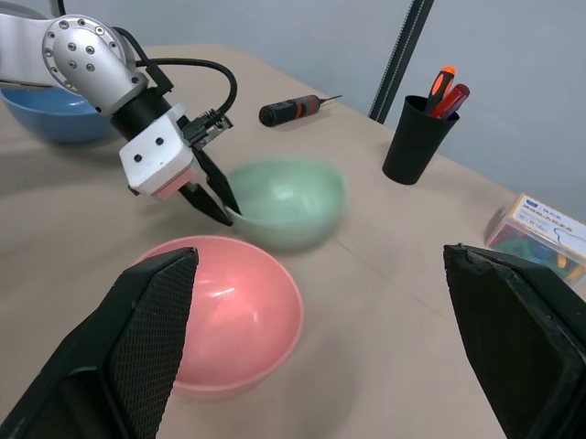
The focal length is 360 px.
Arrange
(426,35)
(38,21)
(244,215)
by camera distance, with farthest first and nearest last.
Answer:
(426,35), (244,215), (38,21)

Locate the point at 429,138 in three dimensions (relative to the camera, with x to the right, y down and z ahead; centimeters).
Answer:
(20.6, -11.6, 52.1)

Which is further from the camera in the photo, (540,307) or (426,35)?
(426,35)

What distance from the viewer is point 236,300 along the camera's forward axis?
1.058 ft

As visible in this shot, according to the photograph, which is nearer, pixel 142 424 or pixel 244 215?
pixel 142 424

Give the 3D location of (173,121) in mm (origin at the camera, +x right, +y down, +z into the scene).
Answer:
(-86, -74, 275)

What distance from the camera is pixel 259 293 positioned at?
32.0 cm

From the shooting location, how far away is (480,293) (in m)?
0.080

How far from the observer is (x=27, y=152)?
16.38 inches

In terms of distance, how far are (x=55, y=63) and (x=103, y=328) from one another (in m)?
0.295

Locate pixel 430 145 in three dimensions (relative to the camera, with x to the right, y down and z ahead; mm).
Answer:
(211, -107, 529)

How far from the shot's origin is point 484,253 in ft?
0.284

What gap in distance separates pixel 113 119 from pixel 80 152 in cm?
16.9

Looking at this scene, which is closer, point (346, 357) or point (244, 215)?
point (346, 357)

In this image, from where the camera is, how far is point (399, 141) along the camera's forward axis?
548 mm

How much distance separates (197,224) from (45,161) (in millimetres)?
195

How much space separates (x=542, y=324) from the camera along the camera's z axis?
6.2cm

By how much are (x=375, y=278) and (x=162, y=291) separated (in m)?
0.343

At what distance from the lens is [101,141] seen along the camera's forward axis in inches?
18.33

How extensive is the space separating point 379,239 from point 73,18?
374mm

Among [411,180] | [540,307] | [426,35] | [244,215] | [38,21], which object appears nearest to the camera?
[540,307]

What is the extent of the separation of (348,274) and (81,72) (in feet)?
0.998

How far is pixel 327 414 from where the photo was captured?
265 mm
